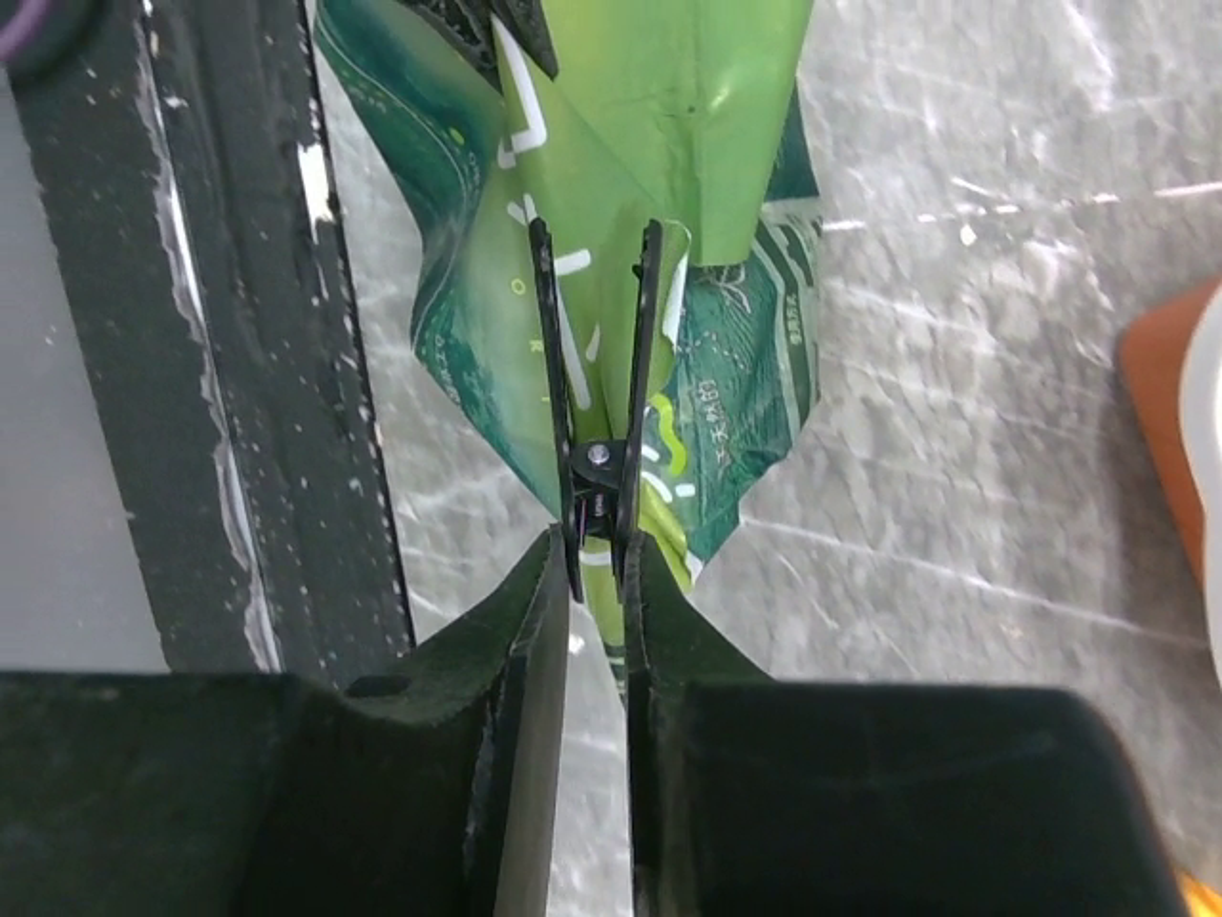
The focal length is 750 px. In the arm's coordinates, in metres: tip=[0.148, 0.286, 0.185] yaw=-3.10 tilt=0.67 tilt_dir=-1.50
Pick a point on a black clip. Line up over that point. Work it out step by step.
Black clip: pixel (600, 472)
Where the gripper would land: (598, 547)
Gap right in the picture ≈ 0.001 m
Gap up in the picture ≈ 0.015 m
Picture right, in the arm's axes = (cos(yaw), sin(yaw)) = (cos(-3.10), sin(-3.10)) = (-0.999, -0.042)
Picture up, in the arm's axes = (-sin(yaw), cos(yaw)) = (0.042, -0.999)
Move = gap right * picture right + gap up * picture up = 0.001 * (-0.999, -0.042) + 0.015 * (0.042, -0.999) = (0.000, -0.015) m
Goal = tip + move = (0.148, 0.286) + (0.000, -0.015) = (0.148, 0.271) m
Length of the move = sqrt(0.000^2 + (-0.015)^2) = 0.015 m
Already lined up (within 0.02 m)? 0.015 < 0.02, so yes
